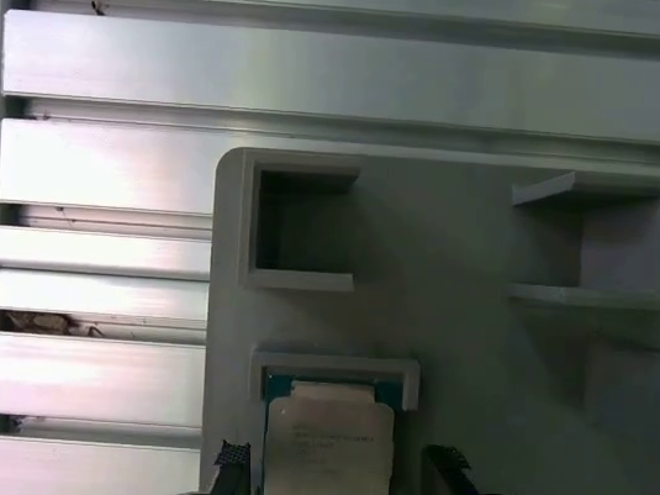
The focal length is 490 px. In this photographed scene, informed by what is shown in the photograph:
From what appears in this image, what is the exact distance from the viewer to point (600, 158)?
191 millimetres

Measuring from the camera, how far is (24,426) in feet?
0.58

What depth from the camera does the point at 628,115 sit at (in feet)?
0.62

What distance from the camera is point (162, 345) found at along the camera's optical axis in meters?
0.18

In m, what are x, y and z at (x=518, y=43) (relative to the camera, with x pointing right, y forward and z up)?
(0.070, 0.189, 0.076)

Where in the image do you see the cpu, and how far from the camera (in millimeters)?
(327, 449), 160 millimeters

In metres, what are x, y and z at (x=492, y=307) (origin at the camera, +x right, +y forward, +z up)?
(0.059, 0.179, -0.022)

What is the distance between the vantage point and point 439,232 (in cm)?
17.8

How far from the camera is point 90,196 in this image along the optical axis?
17.7cm

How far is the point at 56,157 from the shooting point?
176mm

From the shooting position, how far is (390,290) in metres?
0.18

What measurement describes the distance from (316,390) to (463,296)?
0.06 metres

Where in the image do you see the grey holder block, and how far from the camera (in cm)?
(469, 342), 17.8 cm

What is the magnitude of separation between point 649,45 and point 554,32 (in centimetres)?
3.6

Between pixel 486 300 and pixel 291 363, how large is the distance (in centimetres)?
7.4

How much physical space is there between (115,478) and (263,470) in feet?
0.20
